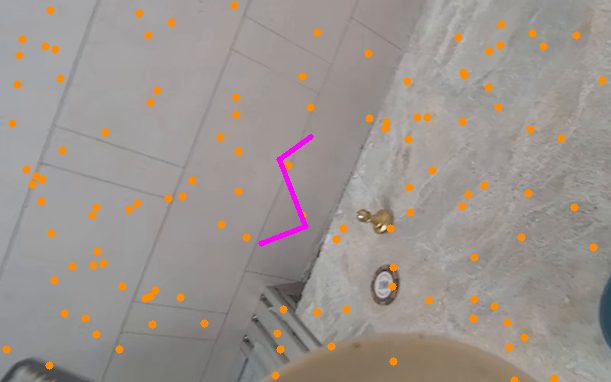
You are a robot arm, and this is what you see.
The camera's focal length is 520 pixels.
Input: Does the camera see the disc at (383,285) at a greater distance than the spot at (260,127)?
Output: No
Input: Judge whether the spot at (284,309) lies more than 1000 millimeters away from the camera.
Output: No
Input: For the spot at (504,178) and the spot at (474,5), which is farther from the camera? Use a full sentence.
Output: Of the spot at (504,178) and the spot at (474,5), the one sitting further away is the spot at (474,5).
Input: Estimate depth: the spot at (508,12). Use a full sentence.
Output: The camera is separated from the spot at (508,12) by 501 millimeters.
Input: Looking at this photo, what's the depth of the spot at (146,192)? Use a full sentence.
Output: The estimated depth of the spot at (146,192) from the camera is 626 millimeters.
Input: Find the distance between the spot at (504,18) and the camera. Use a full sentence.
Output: The camera is separated from the spot at (504,18) by 503 millimeters.
